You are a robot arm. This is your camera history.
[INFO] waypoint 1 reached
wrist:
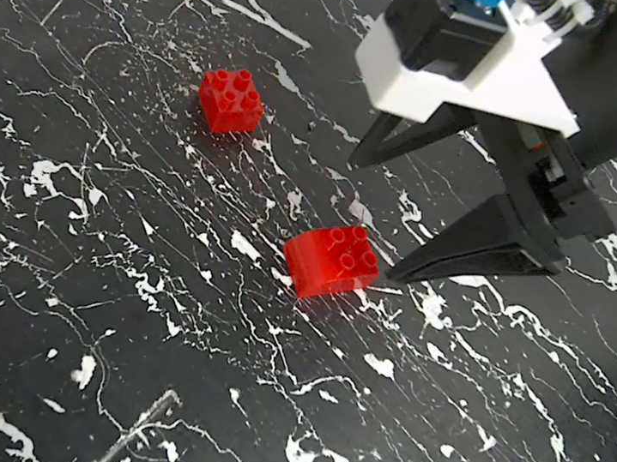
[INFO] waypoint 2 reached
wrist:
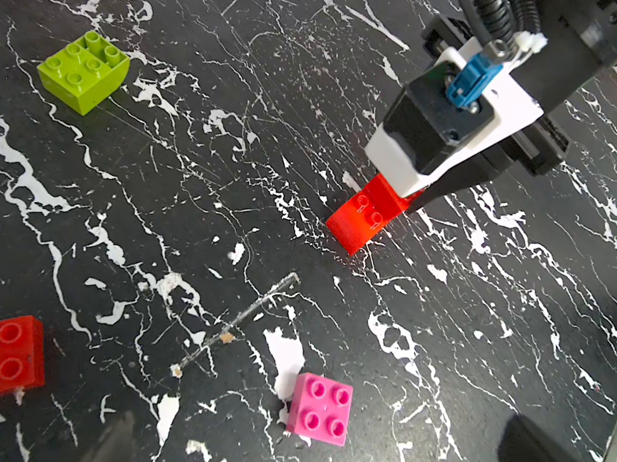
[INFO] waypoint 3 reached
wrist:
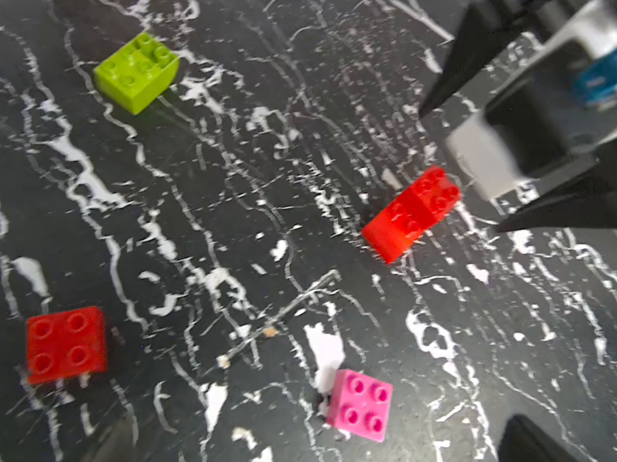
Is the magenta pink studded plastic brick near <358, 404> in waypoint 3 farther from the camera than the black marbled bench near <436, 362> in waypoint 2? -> No.
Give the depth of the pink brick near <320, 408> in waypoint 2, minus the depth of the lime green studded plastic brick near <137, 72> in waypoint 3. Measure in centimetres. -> -4.2
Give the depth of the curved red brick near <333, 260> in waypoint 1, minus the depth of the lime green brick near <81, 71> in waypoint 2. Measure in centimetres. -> 6.1
